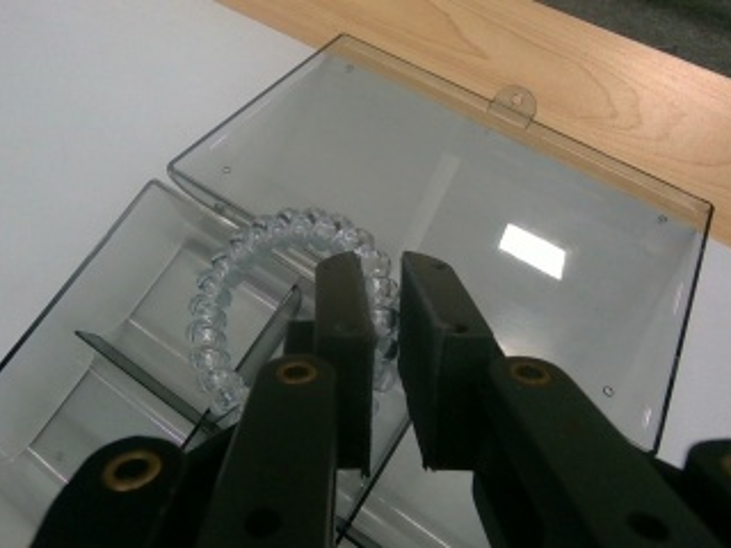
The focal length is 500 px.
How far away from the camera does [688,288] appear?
20.2 cm

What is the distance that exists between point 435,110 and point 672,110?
0.391 feet

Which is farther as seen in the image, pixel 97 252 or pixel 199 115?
pixel 199 115

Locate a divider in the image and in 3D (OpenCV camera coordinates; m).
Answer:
(133,364), at (-0.093, 0.036, 0.193)

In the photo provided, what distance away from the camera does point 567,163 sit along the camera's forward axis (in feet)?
0.72

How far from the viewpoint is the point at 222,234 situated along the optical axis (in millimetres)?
208

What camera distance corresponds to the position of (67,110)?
9.21 inches

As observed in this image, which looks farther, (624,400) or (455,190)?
(455,190)

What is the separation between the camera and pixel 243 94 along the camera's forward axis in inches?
9.30

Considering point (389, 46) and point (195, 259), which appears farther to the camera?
point (389, 46)

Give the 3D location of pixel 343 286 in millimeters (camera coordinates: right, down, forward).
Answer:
(-4, 2, 92)

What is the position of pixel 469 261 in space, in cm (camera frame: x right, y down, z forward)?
(4.2, -0.5, 20.6)

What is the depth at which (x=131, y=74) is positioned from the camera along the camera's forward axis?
240 millimetres

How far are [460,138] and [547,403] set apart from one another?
0.18 m

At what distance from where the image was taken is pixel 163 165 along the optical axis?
22.5 cm

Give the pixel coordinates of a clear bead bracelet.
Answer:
(227,275)

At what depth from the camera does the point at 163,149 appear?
22.7 centimetres

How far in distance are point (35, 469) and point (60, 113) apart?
0.17m

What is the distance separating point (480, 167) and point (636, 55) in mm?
116
